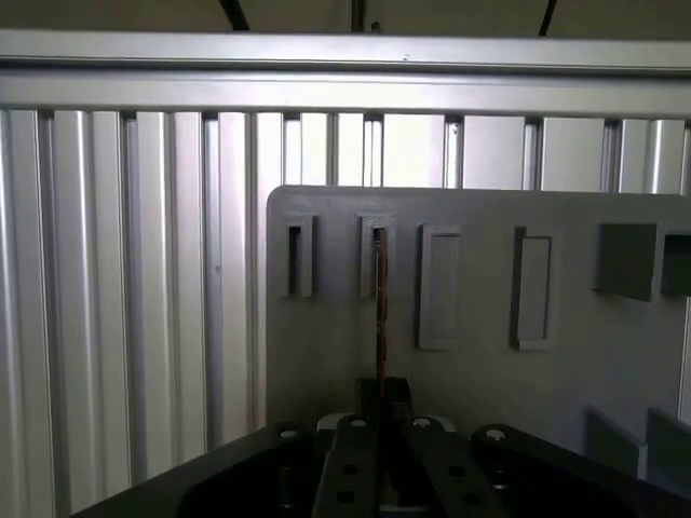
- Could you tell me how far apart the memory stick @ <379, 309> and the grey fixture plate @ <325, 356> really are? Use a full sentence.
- Between the memory stick @ <379, 309> and the grey fixture plate @ <325, 356>, the distance is 0.038 meters.
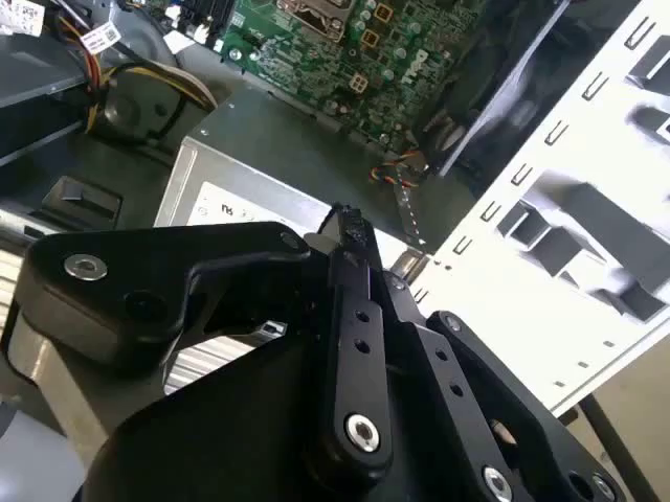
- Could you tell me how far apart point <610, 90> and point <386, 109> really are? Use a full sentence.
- Between point <610, 90> and point <386, 109>, the distance is 0.181 meters.
